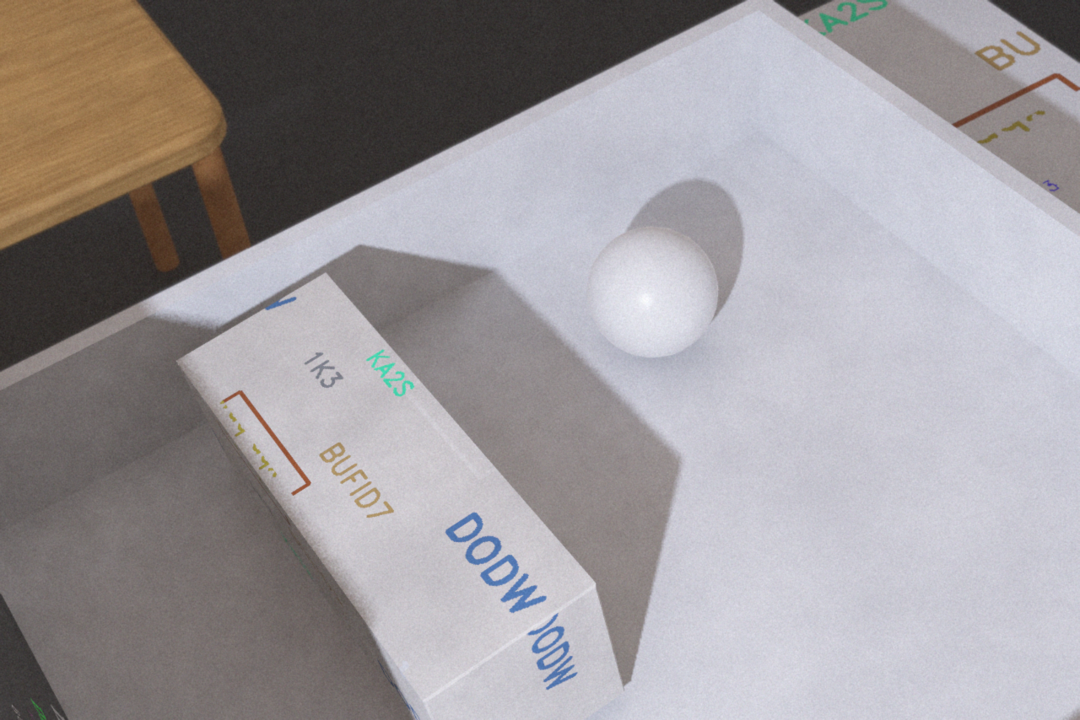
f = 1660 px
* **the box seen at (402,518) depth estimate:** 58.9 centimeters
* **the point at (945,252) depth estimate:** 74.2 centimeters
* **depth at the point at (991,2):** 217.6 centimeters
* **the ball seen at (652,292) depth estimate:** 69.3 centimeters
